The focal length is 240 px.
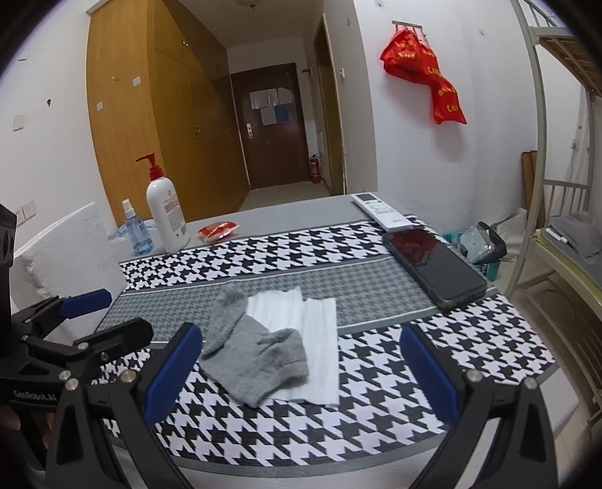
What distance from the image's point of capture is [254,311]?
247mm

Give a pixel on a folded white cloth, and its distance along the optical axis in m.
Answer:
(316, 334), 0.210 m

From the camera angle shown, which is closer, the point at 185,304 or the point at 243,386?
the point at 243,386

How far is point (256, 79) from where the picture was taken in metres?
3.057

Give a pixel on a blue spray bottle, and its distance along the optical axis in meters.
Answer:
(135,233), 0.426 meters

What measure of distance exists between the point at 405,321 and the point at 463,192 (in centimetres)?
155.3

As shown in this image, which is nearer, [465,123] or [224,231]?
[224,231]

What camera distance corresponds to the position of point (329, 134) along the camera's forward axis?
8.339ft

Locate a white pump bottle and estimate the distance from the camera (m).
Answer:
[168, 214], 0.393 m

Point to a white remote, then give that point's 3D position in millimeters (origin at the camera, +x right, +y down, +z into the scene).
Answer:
[382, 210], at (146, -63, 411)

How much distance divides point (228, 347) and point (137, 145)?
1.583 meters

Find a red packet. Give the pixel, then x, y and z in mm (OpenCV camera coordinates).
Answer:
(219, 229), at (-152, -29, 425)

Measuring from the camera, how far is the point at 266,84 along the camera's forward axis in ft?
10.218

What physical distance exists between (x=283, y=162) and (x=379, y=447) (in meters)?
3.925

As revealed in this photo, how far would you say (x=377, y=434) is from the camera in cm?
11.9

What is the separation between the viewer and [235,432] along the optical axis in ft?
0.428

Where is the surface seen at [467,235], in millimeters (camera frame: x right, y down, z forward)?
(1136, -74, 1337)

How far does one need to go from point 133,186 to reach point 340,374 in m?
1.715

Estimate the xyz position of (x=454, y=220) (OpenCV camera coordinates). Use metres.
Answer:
(1.067, -0.182, 1.407)

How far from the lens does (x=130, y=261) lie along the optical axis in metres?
0.428

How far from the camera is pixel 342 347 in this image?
19.6 centimetres

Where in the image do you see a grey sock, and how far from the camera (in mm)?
(254, 349), 195 mm

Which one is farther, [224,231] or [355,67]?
[355,67]
